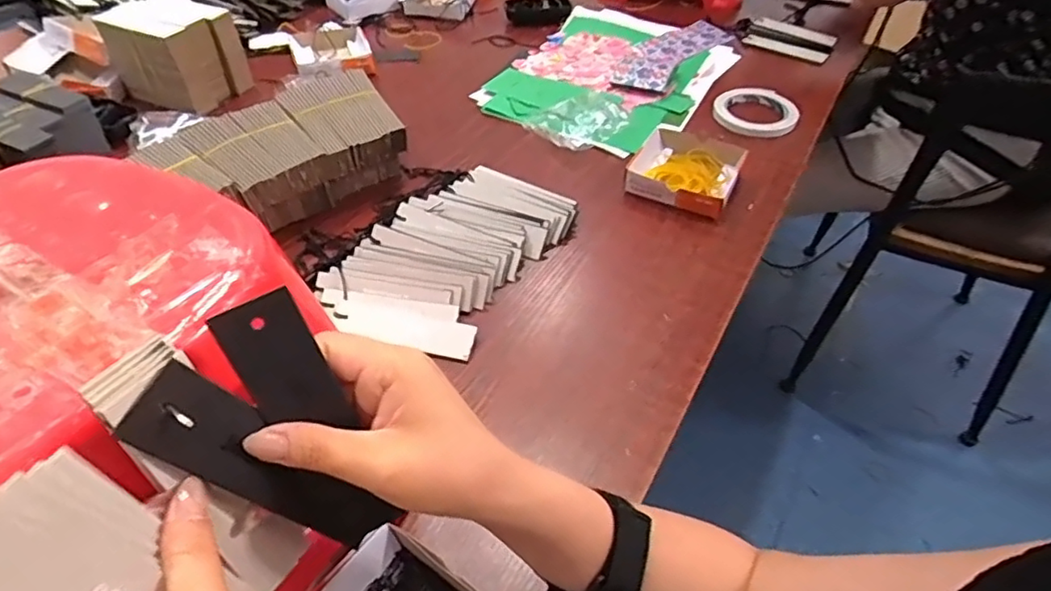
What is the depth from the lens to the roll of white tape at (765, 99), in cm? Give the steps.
Opposite edges: (712, 107), (799, 117)
Physical size parallel to the image plane ≈ 12.3 cm
Size in pixels = √((799 − 712)² + (117 − 107)²) = 88 px
Focal length ≈ 600 px
Depth = focal length × physical size / size in pixels = 600 × 12.3 / 88 = 83.9 cm
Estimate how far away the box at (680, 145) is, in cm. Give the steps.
Opposite edges: (631, 157), (734, 189)
Physical size parallel to the image plane ≈ 12.6 cm
Size in pixels = √((734 − 631)² + (189 − 157)²) = 108 px
Depth = focal length × physical size / size in pixels = 600 × 12.6 / 108 = 70.0 cm
